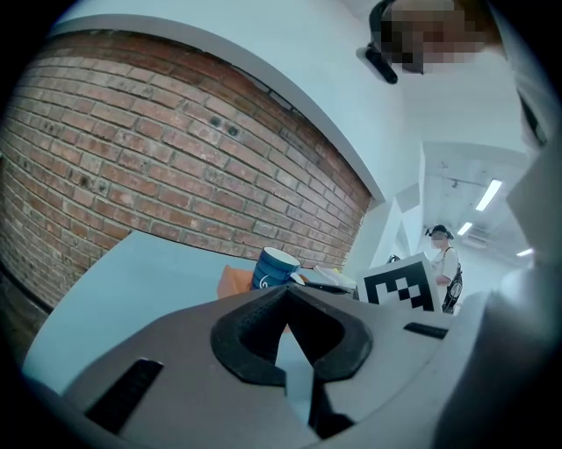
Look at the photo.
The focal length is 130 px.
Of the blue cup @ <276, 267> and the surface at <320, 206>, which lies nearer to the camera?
The blue cup @ <276, 267>, I think.
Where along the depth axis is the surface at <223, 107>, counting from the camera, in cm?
34.9 centimeters from the camera.
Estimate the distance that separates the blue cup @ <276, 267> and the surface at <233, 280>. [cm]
approx 9.5 centimeters
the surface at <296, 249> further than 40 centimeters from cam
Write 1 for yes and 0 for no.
1
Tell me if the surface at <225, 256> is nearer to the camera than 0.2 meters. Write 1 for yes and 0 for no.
0
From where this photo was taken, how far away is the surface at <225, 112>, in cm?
35.8 centimeters from the camera.
